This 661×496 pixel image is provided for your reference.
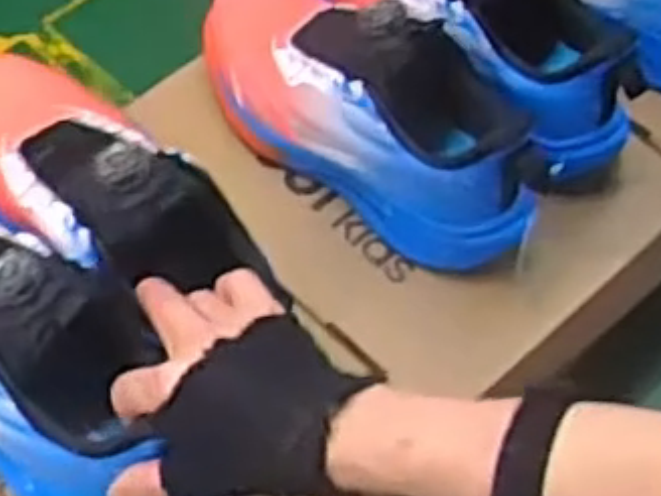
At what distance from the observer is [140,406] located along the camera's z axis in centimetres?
55.1

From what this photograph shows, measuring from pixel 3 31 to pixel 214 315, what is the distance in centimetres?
51.3

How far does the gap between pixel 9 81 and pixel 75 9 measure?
324 millimetres

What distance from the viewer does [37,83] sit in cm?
70.5

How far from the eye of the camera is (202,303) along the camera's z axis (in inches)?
23.08

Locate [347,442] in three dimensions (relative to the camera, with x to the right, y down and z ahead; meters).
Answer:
(0.007, 0.080, 0.507)

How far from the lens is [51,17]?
1003mm

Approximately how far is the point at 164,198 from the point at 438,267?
197 millimetres

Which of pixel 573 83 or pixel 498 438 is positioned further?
pixel 573 83

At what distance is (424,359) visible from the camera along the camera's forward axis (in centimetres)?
69.4

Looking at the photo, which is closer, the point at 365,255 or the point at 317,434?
the point at 317,434

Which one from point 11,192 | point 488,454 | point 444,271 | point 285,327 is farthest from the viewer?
point 444,271

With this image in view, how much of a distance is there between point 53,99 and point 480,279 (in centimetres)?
26.4

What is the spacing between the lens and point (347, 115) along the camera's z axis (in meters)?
0.692

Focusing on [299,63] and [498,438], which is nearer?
[498,438]

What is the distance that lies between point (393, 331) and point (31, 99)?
24.1 centimetres

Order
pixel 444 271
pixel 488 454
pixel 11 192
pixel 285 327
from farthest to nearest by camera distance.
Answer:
pixel 444 271, pixel 11 192, pixel 285 327, pixel 488 454

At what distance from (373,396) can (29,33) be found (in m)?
0.573

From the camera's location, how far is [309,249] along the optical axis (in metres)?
0.747

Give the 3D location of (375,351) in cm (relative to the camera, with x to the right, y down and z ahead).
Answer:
(2.6, 5.9, 70.4)

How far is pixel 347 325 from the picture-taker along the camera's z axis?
2.360 feet

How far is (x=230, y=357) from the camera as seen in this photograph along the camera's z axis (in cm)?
54.6

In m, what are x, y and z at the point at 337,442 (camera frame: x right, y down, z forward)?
(0.003, 0.080, 0.510)
